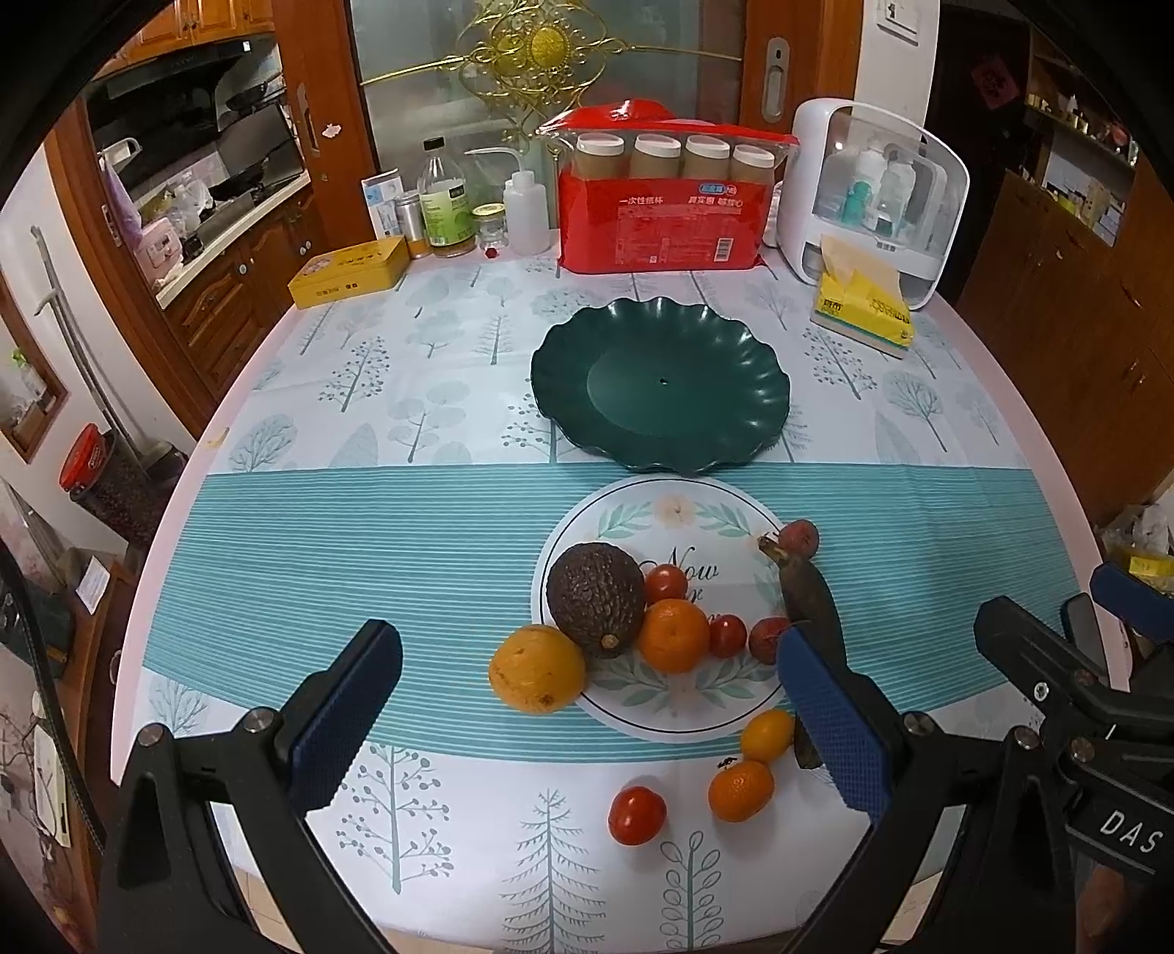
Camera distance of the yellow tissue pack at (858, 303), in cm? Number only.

43.9

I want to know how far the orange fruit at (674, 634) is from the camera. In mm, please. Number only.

253

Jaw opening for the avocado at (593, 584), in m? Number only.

0.056

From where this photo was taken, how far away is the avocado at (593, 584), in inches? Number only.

9.8

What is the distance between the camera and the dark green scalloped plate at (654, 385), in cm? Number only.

41.3

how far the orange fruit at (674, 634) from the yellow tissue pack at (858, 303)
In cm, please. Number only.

46.2

